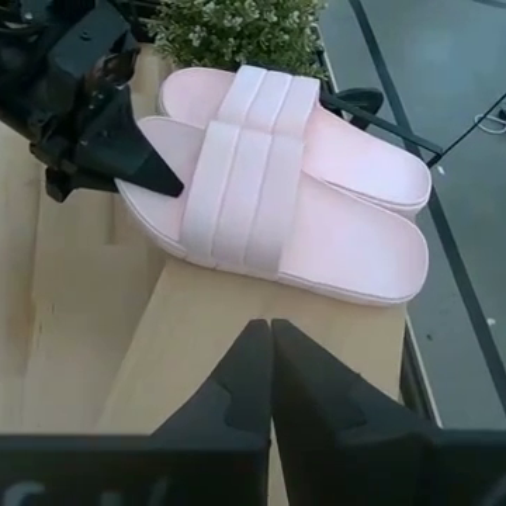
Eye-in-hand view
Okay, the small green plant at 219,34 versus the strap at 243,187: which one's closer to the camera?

the strap

